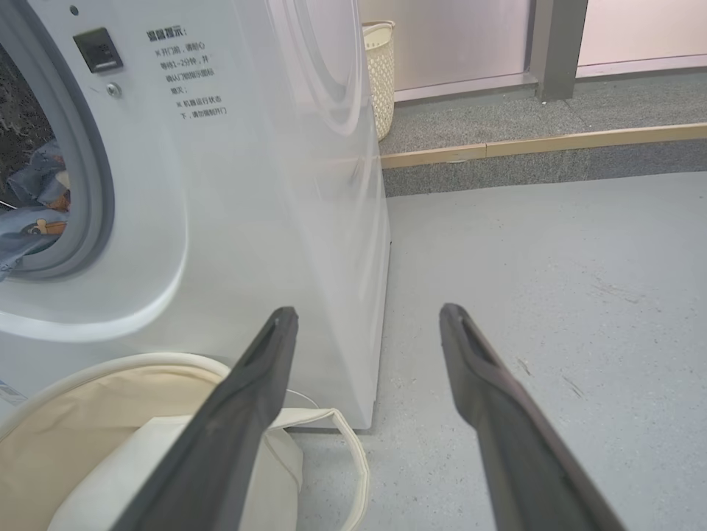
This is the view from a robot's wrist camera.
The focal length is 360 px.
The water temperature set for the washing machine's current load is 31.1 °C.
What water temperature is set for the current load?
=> 31.1 °C
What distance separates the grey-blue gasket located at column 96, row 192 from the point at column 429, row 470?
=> Approximately 47.3cm
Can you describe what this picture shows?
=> A gripper with two dark fingers is held over a pale grey floor, beside a white front-loading washing machine with clothes inside and a cream fabric basket in front of it.
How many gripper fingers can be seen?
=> Two
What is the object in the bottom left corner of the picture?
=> It is a cream-coloured fabric basket with a strap handle.
